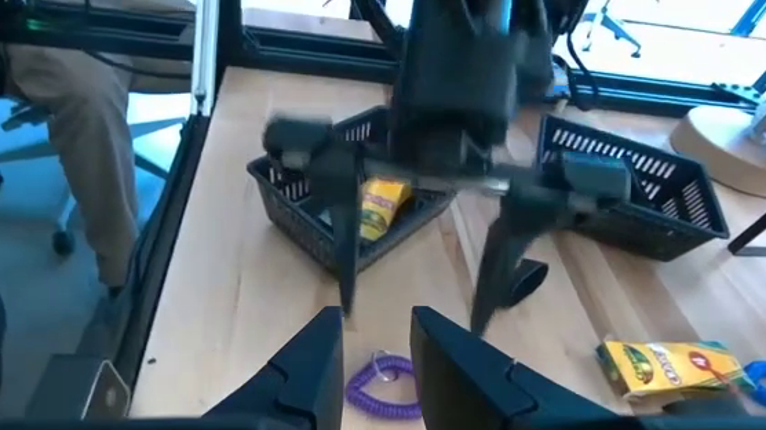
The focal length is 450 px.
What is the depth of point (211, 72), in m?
0.451
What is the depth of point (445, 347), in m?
0.080
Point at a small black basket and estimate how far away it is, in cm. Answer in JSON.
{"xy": [295, 210], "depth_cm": 29.9}
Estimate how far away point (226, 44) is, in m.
0.499
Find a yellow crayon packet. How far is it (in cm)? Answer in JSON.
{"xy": [650, 368], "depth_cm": 29.5}
